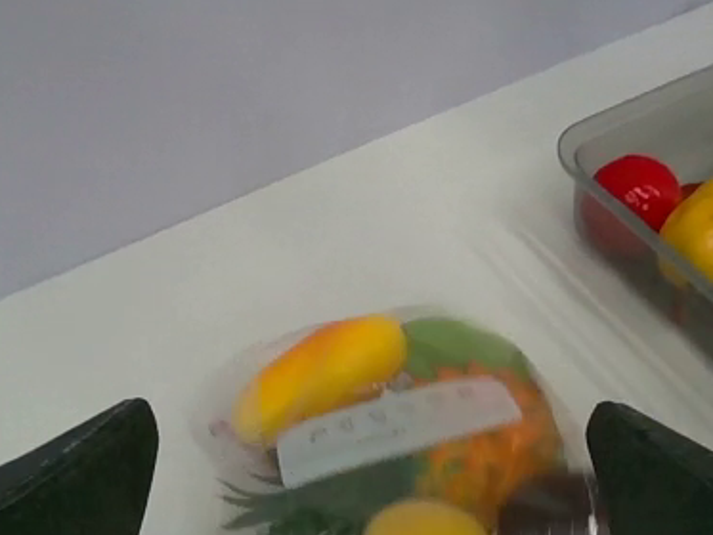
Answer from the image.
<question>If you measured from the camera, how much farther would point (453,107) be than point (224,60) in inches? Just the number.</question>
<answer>6.6</answer>
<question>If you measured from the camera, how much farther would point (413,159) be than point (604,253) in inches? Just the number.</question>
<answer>4.4</answer>
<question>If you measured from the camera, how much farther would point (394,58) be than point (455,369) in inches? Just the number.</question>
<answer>8.6</answer>
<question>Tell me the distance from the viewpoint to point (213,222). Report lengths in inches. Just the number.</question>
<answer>25.5</answer>
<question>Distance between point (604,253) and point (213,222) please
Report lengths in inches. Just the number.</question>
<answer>12.8</answer>
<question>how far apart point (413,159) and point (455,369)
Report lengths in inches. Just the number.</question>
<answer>11.7</answer>
